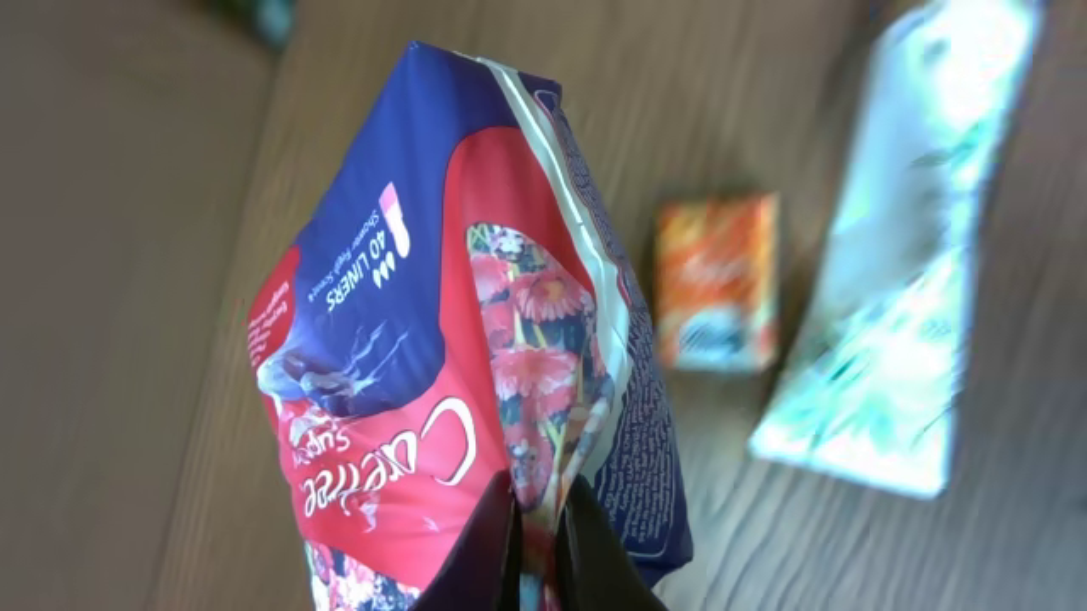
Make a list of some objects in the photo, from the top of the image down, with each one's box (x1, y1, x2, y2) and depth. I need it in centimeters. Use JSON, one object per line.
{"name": "white and teal packet", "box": [749, 0, 1041, 497], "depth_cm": 21.7}
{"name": "small orange packet", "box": [656, 195, 778, 372], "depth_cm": 24.4}

